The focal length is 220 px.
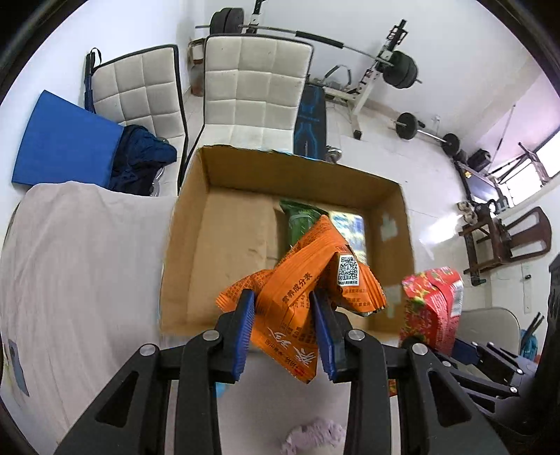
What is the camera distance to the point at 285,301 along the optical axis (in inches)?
4.28

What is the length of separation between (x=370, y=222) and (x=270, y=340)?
0.361 m

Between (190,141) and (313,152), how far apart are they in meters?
0.737

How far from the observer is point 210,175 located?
0.339 m

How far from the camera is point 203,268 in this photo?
0.327 meters

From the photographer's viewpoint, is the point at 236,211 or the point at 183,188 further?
the point at 236,211

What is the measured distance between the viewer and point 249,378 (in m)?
0.291

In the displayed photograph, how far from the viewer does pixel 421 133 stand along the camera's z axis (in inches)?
74.74

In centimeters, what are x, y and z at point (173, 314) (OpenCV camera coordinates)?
(-13.6, 9.6, 23.7)

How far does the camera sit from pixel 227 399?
27.0 centimetres

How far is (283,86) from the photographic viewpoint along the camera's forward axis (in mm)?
681

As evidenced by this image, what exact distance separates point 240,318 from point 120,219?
38.0cm

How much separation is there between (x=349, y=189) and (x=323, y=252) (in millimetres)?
269

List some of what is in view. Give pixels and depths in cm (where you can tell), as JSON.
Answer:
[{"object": "table", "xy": [70, 263]}, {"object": "crumpled orange packet", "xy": [300, 280], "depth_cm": 11.3}, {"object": "open cardboard box", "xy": [391, 217], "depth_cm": 34.6}]

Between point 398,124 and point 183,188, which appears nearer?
point 183,188

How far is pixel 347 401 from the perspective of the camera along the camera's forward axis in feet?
0.984

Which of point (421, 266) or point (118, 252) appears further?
point (421, 266)

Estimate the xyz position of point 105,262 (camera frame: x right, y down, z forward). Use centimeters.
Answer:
(-32.4, 4.3, 29.6)
